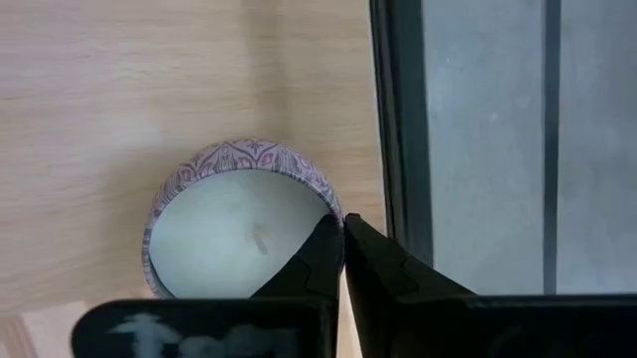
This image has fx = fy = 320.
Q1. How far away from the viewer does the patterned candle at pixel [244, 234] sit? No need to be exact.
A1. 108 millimeters.

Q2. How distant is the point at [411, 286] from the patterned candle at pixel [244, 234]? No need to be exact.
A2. Roughly 63 millimeters in a straight line.

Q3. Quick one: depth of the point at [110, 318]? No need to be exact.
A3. About 35 millimeters.

